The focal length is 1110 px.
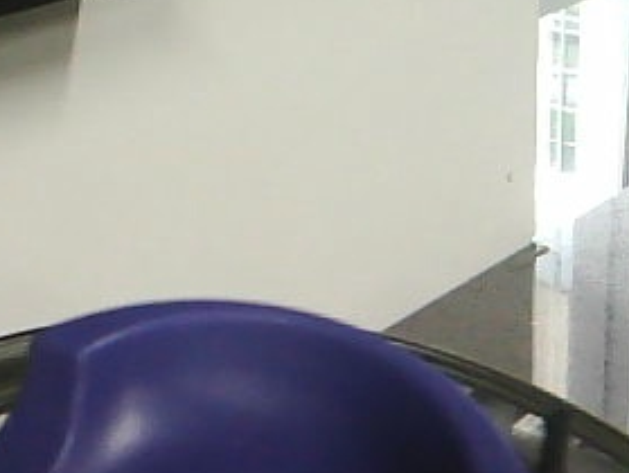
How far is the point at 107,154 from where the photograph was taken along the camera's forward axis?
0.58 meters

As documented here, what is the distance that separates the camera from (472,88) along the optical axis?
78.8 centimetres

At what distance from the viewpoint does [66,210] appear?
0.57 metres

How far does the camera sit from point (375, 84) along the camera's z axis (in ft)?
2.34

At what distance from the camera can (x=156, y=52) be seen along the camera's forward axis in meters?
0.58

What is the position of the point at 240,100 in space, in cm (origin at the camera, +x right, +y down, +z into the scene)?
(-4.3, -7.9, 63.5)

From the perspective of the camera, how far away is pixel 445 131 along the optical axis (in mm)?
780

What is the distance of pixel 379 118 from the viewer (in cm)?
72.6

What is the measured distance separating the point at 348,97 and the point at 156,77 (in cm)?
15.3

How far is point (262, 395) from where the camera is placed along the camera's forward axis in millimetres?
107

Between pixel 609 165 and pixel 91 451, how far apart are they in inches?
70.42

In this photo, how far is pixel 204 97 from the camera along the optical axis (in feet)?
2.02

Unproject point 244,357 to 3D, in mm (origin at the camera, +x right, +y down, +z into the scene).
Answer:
(-7, 12, 109)

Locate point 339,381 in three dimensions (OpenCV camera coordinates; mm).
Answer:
(2, 14, 107)
